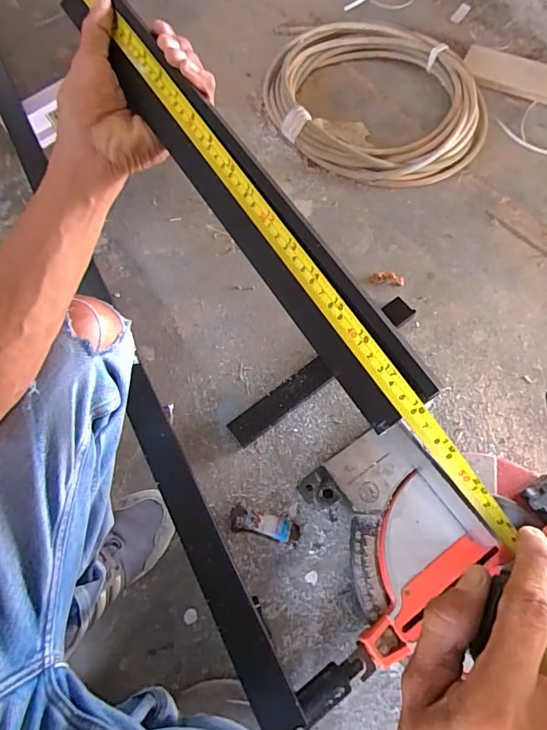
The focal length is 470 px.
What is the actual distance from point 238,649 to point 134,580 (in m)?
0.219

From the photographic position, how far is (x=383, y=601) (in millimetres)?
602

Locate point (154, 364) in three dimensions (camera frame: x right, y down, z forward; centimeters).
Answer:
(-20.2, -0.1, 79.2)

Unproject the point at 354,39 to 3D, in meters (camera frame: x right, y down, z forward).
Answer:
(0.183, -0.730, 1.050)

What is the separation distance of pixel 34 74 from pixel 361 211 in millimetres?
817

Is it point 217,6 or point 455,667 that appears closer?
point 455,667

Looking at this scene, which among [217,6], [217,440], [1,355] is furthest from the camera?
[217,6]

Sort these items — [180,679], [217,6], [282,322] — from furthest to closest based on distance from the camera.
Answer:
[217,6] > [282,322] > [180,679]

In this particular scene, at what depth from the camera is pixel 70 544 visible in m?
0.453

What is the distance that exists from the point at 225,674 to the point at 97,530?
26.5 cm

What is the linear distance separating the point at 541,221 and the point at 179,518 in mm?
843

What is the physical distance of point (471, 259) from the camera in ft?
2.834

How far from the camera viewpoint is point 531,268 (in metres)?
0.854

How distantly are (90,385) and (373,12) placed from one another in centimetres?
122.8

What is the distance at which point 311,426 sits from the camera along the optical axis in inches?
29.48

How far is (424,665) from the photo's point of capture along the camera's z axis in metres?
0.216

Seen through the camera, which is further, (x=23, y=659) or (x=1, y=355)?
(x=23, y=659)

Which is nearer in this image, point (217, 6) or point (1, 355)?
point (1, 355)

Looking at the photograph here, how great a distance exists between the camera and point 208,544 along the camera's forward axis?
1.811 ft

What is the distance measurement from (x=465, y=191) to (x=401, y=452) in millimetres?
579

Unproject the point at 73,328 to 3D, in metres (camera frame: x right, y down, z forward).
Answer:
(-0.182, -0.033, 0.424)

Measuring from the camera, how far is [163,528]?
25.56 inches

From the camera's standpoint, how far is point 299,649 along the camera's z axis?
0.628m
